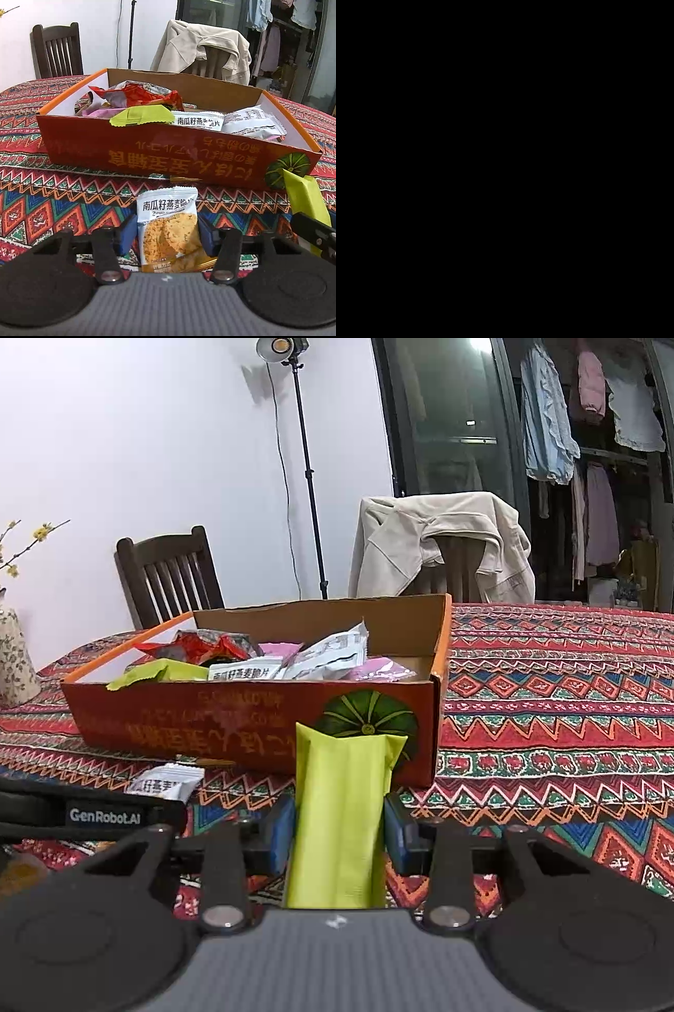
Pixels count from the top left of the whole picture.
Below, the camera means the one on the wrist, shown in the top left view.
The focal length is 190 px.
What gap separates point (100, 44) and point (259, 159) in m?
1.460

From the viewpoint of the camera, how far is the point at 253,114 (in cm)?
22.5

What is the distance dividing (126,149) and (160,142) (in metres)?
0.036

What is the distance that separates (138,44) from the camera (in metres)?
1.475

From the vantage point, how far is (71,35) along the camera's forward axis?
2.551 ft

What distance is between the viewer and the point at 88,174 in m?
0.210

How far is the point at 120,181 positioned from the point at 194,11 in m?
2.028

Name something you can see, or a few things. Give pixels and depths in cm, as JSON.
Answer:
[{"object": "tablecloth", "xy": [27, 207], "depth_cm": 16.3}, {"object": "white cracker packet", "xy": [167, 214], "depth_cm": 16.2}, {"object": "orange cardboard box", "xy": [159, 158], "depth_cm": 19.5}]

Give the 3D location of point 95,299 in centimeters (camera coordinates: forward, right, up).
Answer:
(4.5, -2.2, -3.9)

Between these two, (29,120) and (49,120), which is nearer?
(49,120)

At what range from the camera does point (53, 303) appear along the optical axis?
0.124ft

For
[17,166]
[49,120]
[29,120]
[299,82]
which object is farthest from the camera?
[299,82]

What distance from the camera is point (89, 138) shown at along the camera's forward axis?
184mm

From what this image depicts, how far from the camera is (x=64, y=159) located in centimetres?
21.0

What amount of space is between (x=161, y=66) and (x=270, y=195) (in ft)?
3.353

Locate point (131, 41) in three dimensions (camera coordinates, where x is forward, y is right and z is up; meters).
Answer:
(1.429, -0.328, 1.127)

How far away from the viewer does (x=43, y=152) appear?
9.15 inches

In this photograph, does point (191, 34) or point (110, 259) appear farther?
point (191, 34)
